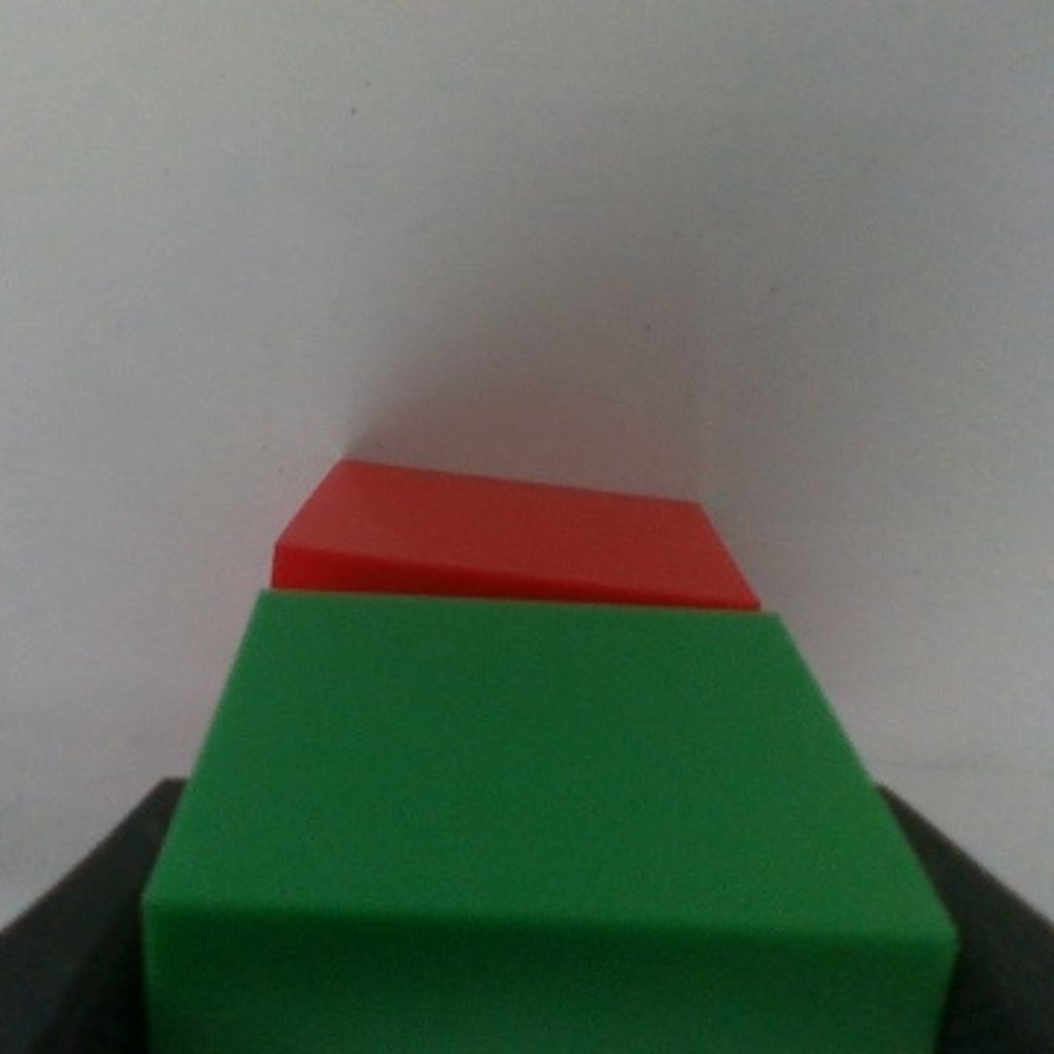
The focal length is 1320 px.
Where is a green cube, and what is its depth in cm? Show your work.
Location: (540, 821)
Endpoints: (174, 822), (891, 822)
Apparent span = 891 - 174 = 717 px
True span ≈ 5.0 cm
Depth = focal length · true span / apparent span = 1320 · 5.0 / 717 = 9.2 cm
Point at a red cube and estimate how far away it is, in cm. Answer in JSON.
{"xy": [510, 543], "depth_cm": 13.9}
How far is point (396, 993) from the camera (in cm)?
8.0
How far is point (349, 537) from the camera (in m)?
0.134
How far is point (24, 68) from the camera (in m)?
0.171
